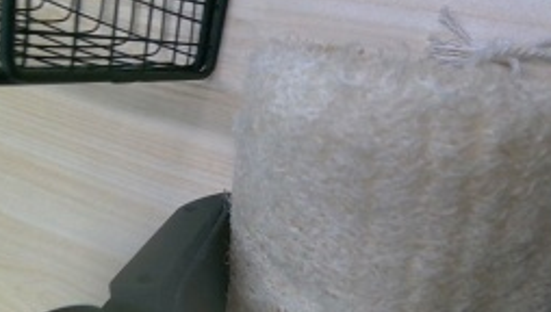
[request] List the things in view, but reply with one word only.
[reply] Loofah, basket, gripper.
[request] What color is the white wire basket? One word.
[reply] Black.
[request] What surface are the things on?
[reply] They are on a pale surface with a wood-grain look.
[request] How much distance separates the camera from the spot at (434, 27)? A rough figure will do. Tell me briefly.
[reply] About 0.14m.
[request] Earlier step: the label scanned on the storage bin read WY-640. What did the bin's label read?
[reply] The bin's label read WY-640.
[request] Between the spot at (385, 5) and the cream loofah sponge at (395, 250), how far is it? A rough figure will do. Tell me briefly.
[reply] It comes to 0.10m.
